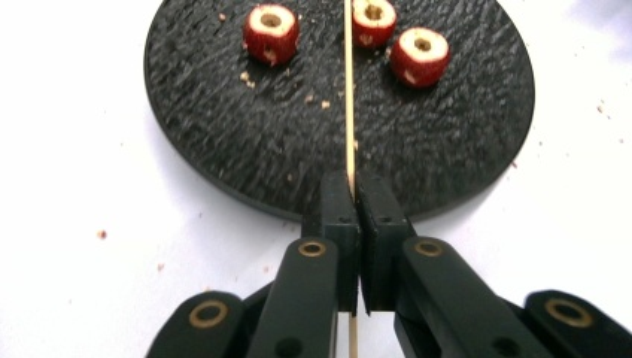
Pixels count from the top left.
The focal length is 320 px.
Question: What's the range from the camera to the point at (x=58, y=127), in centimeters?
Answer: Roughly 16.8 cm from the viewpoint.

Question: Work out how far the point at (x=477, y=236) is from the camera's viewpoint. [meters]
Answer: Roughly 0.158 m.

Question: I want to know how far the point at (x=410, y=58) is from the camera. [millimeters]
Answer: Looks like 167 mm.

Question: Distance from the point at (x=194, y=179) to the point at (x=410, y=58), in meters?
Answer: Approximately 0.126 m.

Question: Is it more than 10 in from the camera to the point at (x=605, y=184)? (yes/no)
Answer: no

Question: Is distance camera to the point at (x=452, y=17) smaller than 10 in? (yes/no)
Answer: yes

